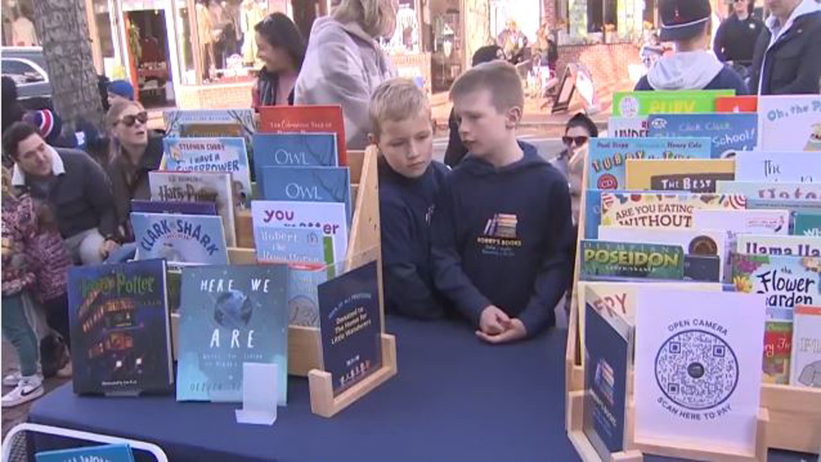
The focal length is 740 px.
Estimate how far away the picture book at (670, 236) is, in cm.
135.7
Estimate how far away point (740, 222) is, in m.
1.388
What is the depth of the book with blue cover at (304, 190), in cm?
166.6
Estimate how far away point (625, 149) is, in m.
1.640
